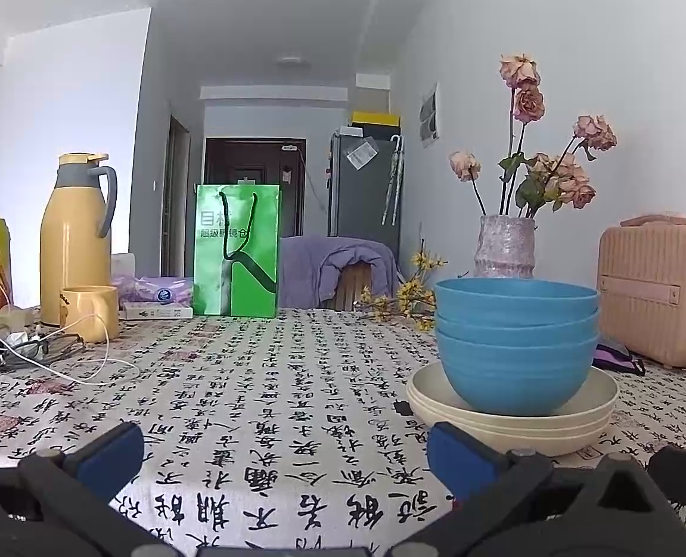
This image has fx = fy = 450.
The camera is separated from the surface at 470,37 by 1.94 m.
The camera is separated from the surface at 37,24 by 2.59 m.
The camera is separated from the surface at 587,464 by 0.29 m.
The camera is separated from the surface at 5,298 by 0.65 m.
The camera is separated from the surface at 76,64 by 2.72 m.
